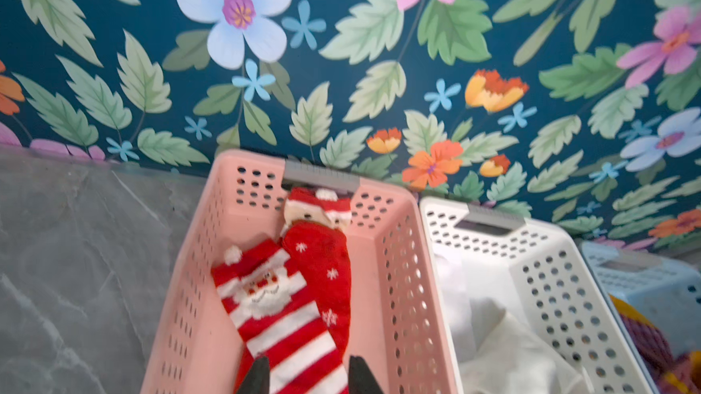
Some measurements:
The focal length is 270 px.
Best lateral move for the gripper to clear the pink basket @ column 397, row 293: left.
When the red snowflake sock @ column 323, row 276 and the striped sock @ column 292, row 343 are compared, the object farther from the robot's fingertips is the red snowflake sock.
